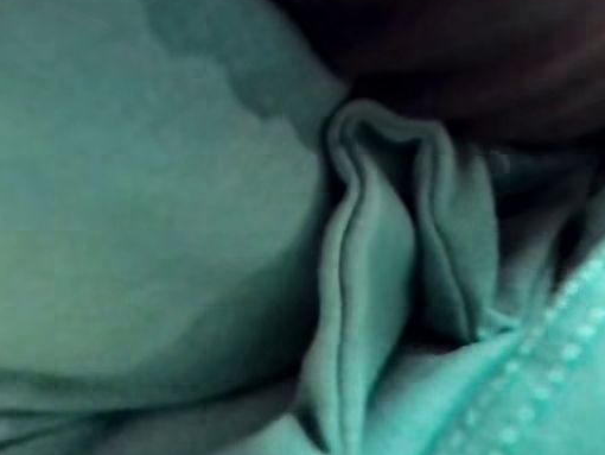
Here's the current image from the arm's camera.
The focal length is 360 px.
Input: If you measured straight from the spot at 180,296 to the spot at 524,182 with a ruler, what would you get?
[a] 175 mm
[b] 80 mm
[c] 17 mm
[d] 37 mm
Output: b
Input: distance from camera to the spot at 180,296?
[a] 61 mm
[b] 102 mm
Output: a
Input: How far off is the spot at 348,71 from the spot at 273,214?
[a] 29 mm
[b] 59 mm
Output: a
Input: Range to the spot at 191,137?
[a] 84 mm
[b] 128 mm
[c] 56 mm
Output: c
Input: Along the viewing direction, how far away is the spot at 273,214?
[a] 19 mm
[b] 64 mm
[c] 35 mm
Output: b
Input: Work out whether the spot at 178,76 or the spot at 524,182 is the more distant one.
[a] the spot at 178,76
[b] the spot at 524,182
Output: b
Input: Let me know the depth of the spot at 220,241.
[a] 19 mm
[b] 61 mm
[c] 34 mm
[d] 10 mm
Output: b
